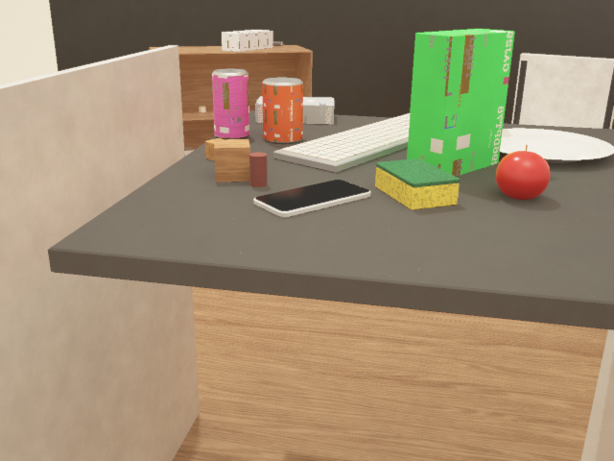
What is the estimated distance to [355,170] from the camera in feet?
3.318

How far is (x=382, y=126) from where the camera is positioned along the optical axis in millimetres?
1242

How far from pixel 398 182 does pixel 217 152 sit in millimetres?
266

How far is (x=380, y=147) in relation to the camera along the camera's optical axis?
3.589ft

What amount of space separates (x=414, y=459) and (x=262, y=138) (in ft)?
3.119

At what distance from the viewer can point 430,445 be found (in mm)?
1699

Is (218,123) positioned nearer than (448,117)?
No

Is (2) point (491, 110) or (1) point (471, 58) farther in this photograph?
(2) point (491, 110)

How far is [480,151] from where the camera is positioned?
3.321 feet

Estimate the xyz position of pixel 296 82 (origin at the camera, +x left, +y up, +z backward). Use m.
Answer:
(0.018, 0.263, -1.137)

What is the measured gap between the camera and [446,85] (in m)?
0.910

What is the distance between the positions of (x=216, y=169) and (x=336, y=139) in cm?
27.7

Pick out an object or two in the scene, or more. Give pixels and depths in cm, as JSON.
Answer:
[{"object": "phone", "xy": [311, 198], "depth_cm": 85.4}, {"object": "block", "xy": [231, 160], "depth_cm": 93.4}, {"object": "can", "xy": [282, 110], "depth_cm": 113.9}, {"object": "sponge", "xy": [416, 183], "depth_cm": 82.5}]

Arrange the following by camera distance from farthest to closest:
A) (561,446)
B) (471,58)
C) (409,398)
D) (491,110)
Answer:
(409,398) > (561,446) > (491,110) > (471,58)

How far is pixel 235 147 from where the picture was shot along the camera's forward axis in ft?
3.046

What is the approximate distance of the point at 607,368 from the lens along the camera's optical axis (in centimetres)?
147.3

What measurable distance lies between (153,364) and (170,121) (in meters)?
0.552

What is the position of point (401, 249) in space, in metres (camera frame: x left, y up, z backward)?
(-0.106, -0.021, -0.717)
